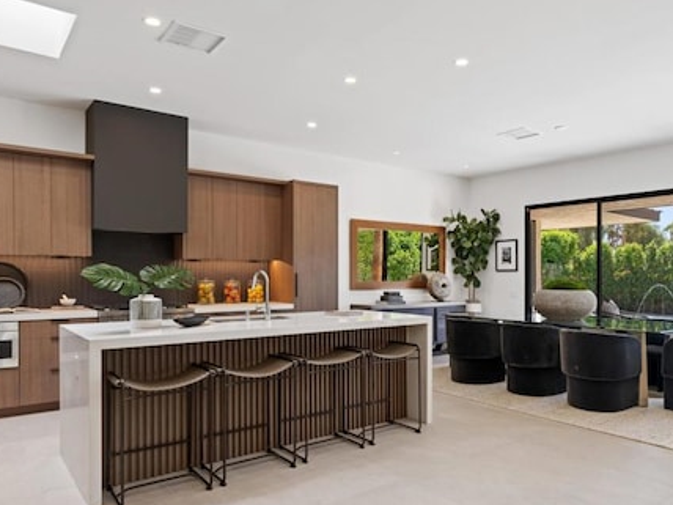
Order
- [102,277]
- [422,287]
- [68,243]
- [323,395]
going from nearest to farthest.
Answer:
[102,277] < [323,395] < [68,243] < [422,287]

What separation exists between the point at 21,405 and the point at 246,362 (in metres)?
2.69

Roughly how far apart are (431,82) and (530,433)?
3197 millimetres

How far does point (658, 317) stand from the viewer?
678 cm

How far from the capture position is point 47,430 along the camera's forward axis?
467 cm

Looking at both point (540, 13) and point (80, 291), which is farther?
point (80, 291)

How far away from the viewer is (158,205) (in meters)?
5.90

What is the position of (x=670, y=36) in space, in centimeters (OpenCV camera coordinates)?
(246, -158, 384)

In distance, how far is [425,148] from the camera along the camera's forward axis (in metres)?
7.43

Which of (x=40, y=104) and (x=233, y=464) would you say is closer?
(x=233, y=464)

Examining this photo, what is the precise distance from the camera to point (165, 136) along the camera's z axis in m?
6.01

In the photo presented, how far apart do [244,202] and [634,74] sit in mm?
4473

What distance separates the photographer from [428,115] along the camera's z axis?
5.94 metres

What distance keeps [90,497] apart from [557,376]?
4.43 metres

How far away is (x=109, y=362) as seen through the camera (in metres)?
3.34

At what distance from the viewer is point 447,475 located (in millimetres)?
3334

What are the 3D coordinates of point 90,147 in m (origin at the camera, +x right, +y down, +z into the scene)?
(-2.50, -1.07, 5.80)

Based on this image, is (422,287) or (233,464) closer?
(233,464)

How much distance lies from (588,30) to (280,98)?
2897mm

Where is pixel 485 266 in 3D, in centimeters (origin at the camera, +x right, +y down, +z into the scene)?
(257, 25, 907)

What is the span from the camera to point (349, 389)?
4358 millimetres

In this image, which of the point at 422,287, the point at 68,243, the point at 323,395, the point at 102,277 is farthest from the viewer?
the point at 422,287

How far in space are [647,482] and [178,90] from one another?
5.01 m
